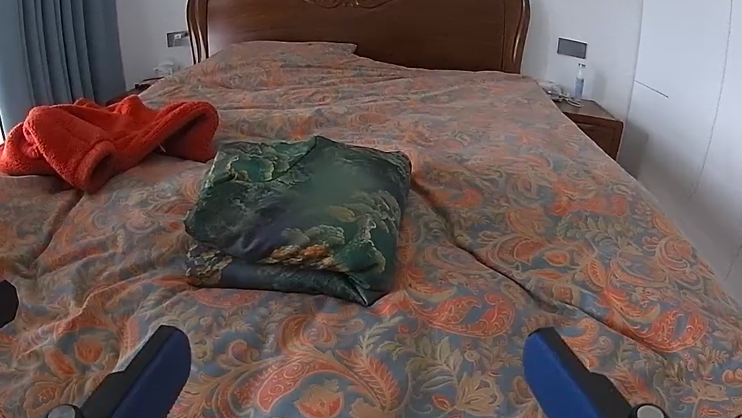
Q1. If the red garment at 81,142 were slid straight up to the top edge of the photo, would it still be in the right half?
A1. no

Q2. Would cropping away the right half of the photo leave the part of the red garment at 81,142 in it?
A2. yes

